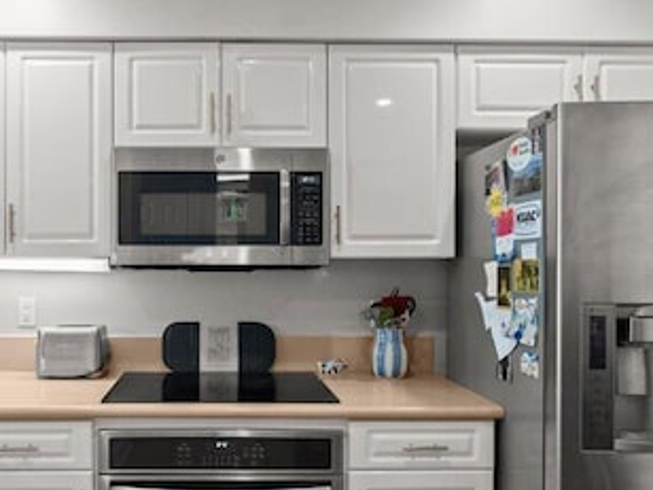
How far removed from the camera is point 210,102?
255 centimetres

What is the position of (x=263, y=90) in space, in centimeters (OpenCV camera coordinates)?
(-23, -55, 258)

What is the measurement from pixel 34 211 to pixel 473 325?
1586 mm

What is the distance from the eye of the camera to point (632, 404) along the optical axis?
2.03 m

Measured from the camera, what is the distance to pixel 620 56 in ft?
9.17

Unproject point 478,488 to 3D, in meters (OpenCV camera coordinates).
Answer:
(0.45, 0.75, 2.28)

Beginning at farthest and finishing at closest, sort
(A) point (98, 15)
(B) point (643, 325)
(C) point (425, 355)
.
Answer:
(C) point (425, 355) → (A) point (98, 15) → (B) point (643, 325)

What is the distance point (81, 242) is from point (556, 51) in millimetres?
1847

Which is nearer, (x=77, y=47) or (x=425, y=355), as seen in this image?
(x=77, y=47)

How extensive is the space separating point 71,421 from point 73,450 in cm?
9

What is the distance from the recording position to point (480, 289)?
2.49 meters

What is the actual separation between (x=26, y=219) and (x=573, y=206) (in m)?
1.75

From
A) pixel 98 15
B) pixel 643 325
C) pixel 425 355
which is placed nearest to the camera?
pixel 643 325

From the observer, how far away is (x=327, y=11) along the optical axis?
2591 millimetres

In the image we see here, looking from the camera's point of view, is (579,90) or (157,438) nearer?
(157,438)

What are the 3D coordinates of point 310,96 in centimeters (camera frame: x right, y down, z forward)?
(-7, -53, 260)

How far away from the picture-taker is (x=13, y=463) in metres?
2.06

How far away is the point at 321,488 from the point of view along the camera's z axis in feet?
7.22

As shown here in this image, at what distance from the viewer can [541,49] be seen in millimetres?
2765

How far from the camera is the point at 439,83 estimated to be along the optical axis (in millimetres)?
2687

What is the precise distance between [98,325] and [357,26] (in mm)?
1484

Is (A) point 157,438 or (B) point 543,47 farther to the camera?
(B) point 543,47

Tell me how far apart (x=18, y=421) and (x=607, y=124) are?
184 cm
